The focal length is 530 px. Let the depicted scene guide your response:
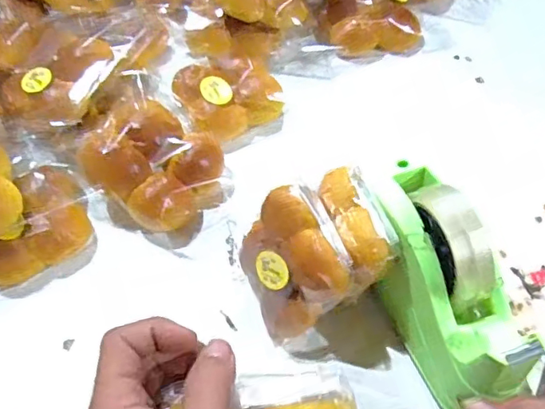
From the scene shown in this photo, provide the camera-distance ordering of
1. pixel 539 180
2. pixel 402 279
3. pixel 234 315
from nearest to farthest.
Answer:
pixel 402 279 < pixel 234 315 < pixel 539 180

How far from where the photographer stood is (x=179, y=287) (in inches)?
18.72

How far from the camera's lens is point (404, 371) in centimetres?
44.2

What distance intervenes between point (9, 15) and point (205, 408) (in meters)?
0.485

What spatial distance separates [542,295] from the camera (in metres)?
0.476

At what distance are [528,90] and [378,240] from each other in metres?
0.352

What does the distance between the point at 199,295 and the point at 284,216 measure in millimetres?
117

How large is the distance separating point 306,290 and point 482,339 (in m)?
0.133

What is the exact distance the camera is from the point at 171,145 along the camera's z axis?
503 millimetres

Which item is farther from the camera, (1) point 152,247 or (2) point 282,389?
(1) point 152,247

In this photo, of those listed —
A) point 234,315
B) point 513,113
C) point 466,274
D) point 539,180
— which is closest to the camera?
point 466,274

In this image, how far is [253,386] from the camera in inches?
16.97

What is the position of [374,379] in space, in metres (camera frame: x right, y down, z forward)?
(0.085, 0.145, 0.440)

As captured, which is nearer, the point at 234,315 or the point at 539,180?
the point at 234,315

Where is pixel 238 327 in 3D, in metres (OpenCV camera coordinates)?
(-0.029, 0.106, 0.457)

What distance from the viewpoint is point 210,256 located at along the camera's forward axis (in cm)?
48.9

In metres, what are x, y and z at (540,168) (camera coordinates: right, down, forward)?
(0.282, -0.038, 0.557)

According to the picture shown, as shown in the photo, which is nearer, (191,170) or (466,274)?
(466,274)

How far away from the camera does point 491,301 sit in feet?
1.280

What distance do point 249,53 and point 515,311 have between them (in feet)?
1.279

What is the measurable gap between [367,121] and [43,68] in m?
0.340

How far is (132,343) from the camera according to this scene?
0.262m

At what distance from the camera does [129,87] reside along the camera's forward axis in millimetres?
549
